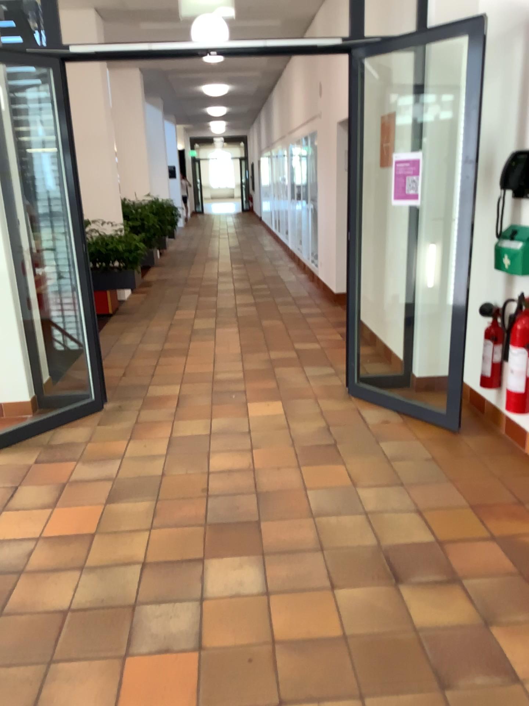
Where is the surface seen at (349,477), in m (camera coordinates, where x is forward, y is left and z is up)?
(3.14, -0.47, -0.72)

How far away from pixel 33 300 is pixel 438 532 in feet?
9.82

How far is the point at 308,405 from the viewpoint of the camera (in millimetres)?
4160

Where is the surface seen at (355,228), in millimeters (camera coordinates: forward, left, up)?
(3953, -629, 793)

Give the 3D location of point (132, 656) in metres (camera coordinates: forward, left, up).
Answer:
(1.99, 0.45, -1.07)

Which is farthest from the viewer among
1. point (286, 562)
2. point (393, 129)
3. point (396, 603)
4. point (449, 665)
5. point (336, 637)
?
point (393, 129)

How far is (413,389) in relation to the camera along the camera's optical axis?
430cm

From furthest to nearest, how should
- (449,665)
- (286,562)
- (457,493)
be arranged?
(457,493) > (286,562) > (449,665)

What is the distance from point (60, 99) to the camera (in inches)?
139

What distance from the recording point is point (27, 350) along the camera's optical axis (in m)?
4.04

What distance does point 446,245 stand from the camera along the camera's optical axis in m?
3.92

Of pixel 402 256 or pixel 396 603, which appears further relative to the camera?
pixel 402 256

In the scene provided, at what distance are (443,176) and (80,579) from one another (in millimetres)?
3214

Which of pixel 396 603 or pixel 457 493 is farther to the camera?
pixel 457 493

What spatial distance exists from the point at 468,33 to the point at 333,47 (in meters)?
0.90

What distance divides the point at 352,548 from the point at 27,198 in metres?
3.24

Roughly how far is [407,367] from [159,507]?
2277 mm

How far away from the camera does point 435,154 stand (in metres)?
3.90

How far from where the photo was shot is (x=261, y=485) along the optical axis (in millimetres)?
3084

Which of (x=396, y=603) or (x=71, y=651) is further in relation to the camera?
(x=396, y=603)

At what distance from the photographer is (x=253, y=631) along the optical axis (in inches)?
82.2

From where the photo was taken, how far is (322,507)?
2.86 meters

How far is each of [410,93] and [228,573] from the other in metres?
3.34
